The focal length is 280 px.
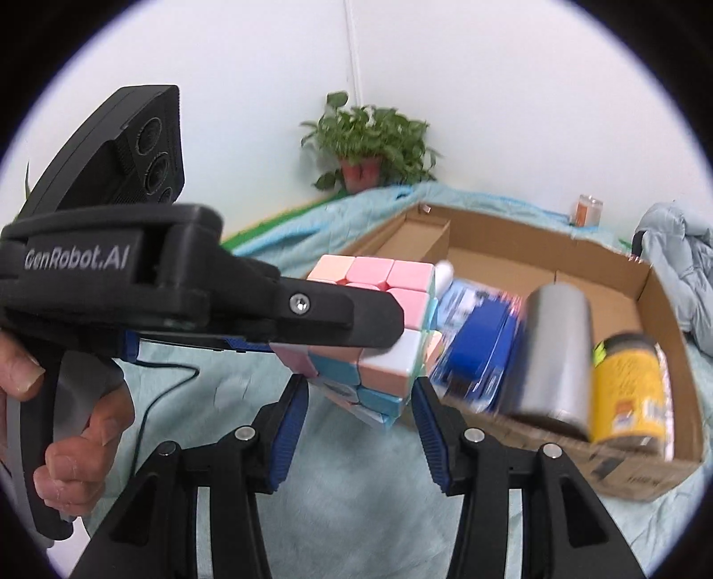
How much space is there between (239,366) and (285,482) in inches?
5.81

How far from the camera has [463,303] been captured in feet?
0.920

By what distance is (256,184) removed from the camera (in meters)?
0.725

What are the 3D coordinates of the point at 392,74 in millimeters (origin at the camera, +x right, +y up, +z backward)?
(114, 796, -689)

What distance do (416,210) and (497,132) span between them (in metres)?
0.516

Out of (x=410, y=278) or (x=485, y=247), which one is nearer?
(x=410, y=278)

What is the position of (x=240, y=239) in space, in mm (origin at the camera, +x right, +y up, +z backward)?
(-325, 186, -694)

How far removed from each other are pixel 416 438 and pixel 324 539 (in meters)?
0.110

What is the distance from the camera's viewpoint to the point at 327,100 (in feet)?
2.392

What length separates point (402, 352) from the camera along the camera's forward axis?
102mm

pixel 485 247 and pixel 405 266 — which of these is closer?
pixel 405 266

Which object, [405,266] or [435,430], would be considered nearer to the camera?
[435,430]

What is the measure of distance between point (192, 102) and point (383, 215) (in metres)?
0.599

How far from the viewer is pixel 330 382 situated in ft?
0.429

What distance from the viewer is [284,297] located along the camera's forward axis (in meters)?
0.072

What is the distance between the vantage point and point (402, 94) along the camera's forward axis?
72.5cm

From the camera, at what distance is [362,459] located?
0.195 meters

